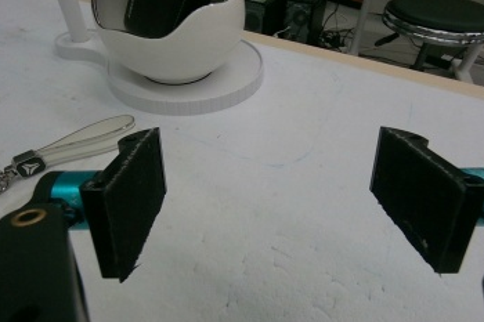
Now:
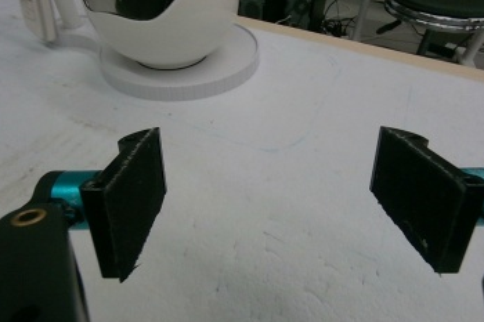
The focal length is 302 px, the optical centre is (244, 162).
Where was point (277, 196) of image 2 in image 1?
[283, 212]
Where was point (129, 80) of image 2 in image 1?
[137, 95]
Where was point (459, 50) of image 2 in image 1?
[455, 62]
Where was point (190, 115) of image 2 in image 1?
[196, 129]
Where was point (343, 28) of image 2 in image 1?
[341, 39]
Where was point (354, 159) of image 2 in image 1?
[358, 175]
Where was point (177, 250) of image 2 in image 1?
[187, 265]
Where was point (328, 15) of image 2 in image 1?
[326, 27]
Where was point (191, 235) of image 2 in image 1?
[200, 250]
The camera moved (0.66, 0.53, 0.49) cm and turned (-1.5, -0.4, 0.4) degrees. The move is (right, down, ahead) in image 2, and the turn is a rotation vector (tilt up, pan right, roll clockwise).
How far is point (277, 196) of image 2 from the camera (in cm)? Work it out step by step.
Same point in image 1: (283, 212)
Lens distortion: small
Corrected for the turn = (283, 212) rotated by (1.5, 0.4, -0.4) degrees = (285, 204)
Parallax in x = 285 - 277 = 8 px, too small to triangulate
Estimated depth ≈ 19.9 cm
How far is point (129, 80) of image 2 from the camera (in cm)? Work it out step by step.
Same point in image 1: (137, 95)
Lens distortion: small
Corrected for the turn = (137, 95) rotated by (1.5, 0.4, -0.4) degrees = (138, 88)
Parallax in x = 138 - 129 = 9 px, too small to triangulate
Estimated depth ≈ 27.2 cm
